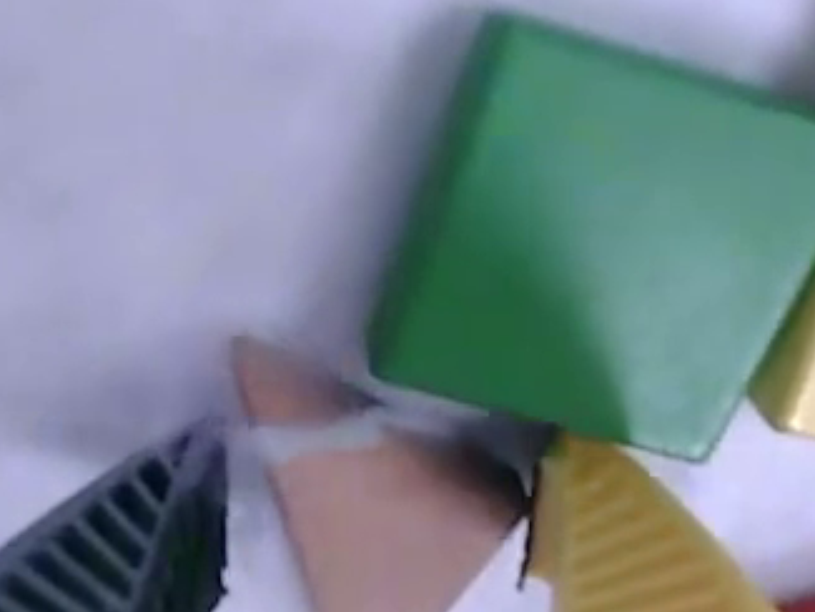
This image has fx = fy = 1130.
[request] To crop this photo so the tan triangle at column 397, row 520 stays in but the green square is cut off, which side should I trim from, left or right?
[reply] right
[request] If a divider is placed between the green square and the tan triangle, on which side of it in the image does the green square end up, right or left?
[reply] right
